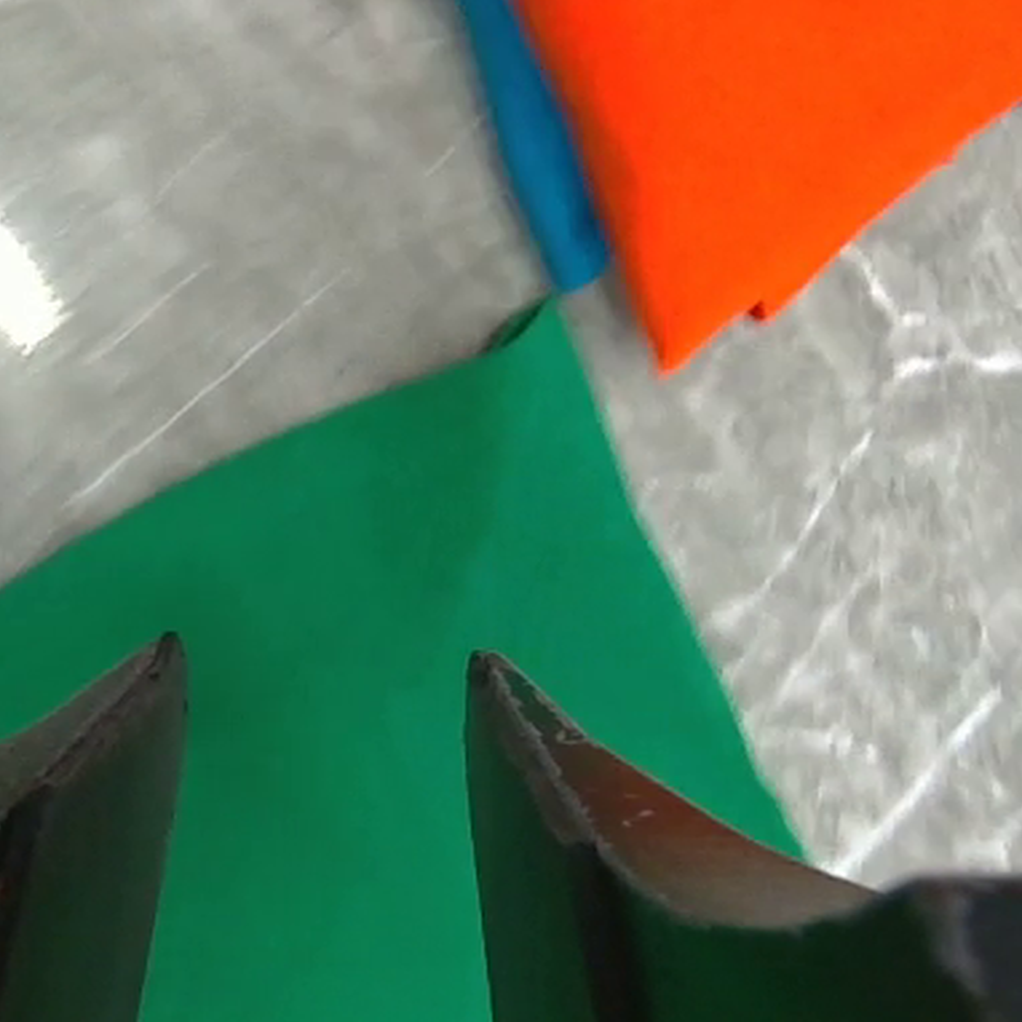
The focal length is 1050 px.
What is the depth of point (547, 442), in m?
0.28
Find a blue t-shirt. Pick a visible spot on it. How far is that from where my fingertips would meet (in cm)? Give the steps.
Where the fingertips would meet: pixel (323, 671), depth: about 14.9 cm
Blue t-shirt: pixel (517, 86), depth: about 25.0 cm
Ahead = object depth - fingertip depth = 25.0 - 14.9 = 10.1 cm
Right of the fingertips: about 4.2 cm
Down from the fingertips: about -12.8 cm
Total distance = sqrt(ahead^2 + right^2 + down^2) = sqrt(10.1^2 + 4.2^2 + (-12.8)^2) = 16.8 cm
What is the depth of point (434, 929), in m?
0.31
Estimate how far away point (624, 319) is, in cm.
29.7
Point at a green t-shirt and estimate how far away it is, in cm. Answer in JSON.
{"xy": [317, 969], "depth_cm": 29.3}
